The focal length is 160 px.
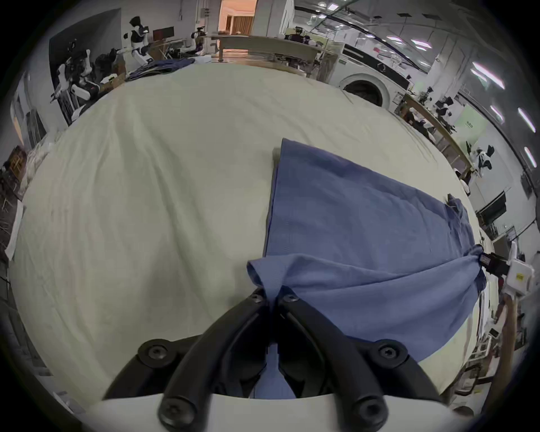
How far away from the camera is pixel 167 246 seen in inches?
4.72

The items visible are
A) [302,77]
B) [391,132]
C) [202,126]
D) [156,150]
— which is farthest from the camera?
[302,77]

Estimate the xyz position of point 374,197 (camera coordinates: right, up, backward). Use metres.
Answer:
(0.152, 0.028, -0.201)

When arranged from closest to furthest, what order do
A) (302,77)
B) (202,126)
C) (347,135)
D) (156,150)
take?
(156,150) < (202,126) < (347,135) < (302,77)

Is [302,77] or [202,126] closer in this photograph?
[202,126]

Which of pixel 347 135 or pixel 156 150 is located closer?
pixel 156 150

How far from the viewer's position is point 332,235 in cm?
16.4

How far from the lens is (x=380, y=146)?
291 mm

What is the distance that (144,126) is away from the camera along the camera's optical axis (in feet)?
0.611

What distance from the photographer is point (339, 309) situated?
131 millimetres

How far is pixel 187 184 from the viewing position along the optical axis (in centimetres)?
15.2

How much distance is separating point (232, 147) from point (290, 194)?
0.317 ft

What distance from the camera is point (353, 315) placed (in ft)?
0.427

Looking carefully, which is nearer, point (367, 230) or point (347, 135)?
point (367, 230)

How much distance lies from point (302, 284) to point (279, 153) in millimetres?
158

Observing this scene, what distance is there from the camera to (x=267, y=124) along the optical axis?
0.760 feet

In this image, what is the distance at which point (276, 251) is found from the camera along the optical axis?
14.0 cm

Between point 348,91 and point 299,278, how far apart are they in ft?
4.294

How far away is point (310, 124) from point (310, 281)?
0.871 ft

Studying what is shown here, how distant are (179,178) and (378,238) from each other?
24.8 cm

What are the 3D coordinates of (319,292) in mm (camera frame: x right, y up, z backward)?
(47, -72, -137)

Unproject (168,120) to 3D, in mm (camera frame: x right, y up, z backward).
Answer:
(-171, 161, -201)

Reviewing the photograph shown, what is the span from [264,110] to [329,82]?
100.8 cm
